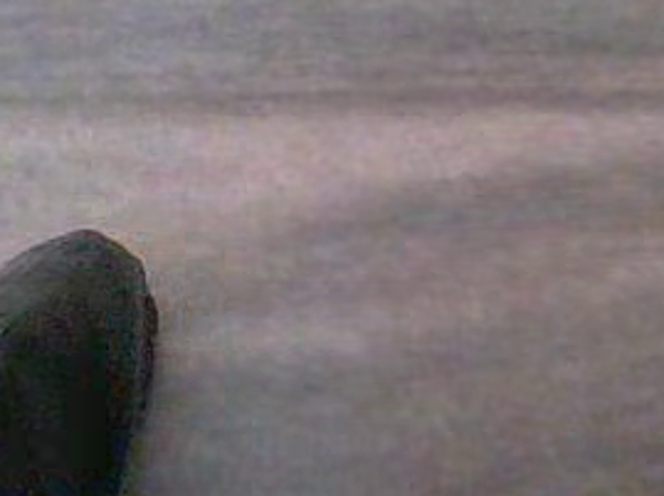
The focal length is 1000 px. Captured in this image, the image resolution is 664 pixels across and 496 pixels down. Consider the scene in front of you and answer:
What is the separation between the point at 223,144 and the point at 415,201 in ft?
0.078

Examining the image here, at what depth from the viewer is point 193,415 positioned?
9.7cm

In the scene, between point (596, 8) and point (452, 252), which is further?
point (596, 8)

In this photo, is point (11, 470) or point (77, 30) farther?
point (77, 30)

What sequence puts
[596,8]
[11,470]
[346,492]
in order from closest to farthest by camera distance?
[11,470], [346,492], [596,8]

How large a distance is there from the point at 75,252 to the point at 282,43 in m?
0.049

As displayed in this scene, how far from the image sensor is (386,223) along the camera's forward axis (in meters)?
0.113

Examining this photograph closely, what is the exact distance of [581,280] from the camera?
0.359 feet

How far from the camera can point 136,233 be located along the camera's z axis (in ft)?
0.358

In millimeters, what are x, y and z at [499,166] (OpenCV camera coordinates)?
(20, -10, 119)

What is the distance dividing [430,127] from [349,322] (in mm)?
31

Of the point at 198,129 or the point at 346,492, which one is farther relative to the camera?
the point at 198,129

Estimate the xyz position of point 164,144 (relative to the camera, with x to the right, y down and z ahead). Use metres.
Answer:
(-0.020, -0.012, 0.117)

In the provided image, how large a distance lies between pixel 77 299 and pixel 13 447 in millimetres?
17

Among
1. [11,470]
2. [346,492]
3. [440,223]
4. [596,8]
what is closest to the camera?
[11,470]

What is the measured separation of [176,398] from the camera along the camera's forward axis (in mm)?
98

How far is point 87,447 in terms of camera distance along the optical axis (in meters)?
0.085

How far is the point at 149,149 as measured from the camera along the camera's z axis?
0.117 meters

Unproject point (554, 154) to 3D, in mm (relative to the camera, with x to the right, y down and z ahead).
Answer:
(27, -12, 121)

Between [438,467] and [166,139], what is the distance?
1.98 inches

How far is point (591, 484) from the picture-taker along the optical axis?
9.4 cm

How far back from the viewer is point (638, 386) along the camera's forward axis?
0.102 meters

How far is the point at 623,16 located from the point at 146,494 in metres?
0.094
